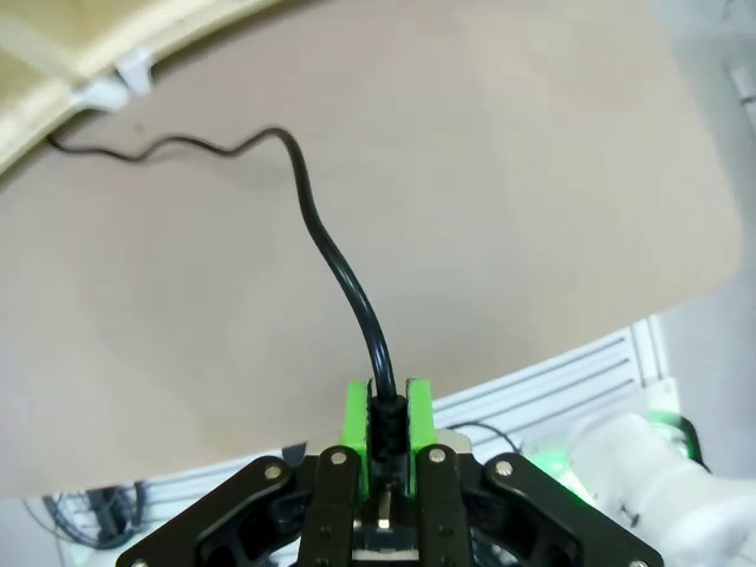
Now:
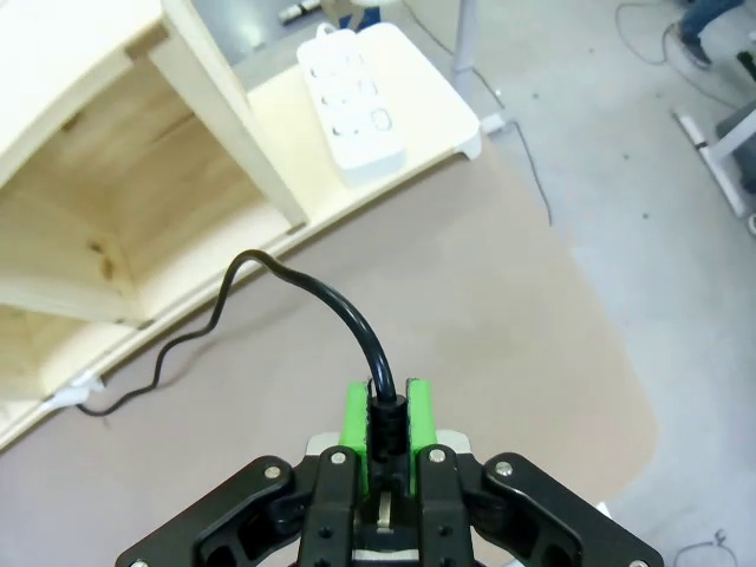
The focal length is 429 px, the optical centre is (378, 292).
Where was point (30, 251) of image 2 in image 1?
out of view
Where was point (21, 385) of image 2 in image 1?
[59, 58]
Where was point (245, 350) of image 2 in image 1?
[338, 49]
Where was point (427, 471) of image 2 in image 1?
on the gripper
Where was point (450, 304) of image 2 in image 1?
[563, 50]
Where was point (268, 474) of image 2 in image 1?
on the gripper
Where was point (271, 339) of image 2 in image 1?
[371, 42]
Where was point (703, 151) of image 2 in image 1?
[748, 106]
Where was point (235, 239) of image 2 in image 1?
out of view
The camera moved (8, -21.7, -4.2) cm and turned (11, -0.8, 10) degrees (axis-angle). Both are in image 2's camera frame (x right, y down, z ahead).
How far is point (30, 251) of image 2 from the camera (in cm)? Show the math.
Same point in image 1: out of view, so can't triangulate
Estimated depth: about 25.4 cm
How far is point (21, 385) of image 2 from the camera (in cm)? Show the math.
Same point in image 1: (59, 58)
Lens distortion: too large to triangulate
Estimated depth: about 36.1 cm
